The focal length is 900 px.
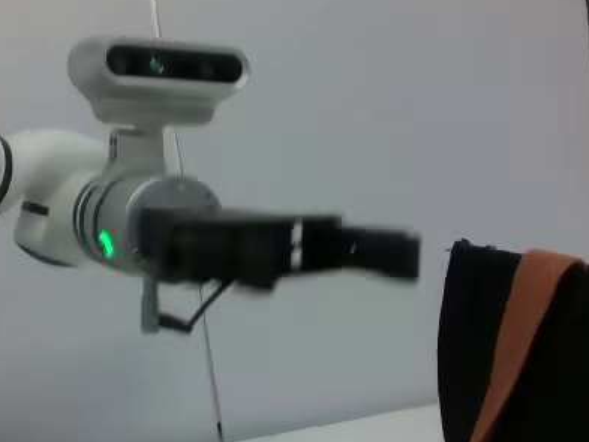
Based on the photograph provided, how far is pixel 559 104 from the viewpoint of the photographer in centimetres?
88.6

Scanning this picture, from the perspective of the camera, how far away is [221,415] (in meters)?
0.83

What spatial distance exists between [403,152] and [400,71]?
0.242 feet

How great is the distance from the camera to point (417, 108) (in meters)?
0.86

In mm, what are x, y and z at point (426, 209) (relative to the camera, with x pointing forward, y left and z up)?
(865, -123, 11)

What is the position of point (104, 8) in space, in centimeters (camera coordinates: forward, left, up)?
(78.6, 16.5, 18.4)

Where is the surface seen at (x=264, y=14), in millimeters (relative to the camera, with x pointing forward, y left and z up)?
(818, 27, 184)

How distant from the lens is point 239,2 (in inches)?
31.98

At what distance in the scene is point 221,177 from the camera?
2.682 ft

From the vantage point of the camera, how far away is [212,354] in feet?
2.71

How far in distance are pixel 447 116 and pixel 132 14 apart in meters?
0.30

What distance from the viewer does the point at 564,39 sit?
0.88m

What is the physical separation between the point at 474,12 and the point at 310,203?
231 mm

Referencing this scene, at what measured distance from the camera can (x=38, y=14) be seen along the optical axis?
0.77m

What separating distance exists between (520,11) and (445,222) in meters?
0.21

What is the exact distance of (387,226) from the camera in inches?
33.73

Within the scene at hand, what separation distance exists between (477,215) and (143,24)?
35.7cm

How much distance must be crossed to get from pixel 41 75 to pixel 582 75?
19.70 inches
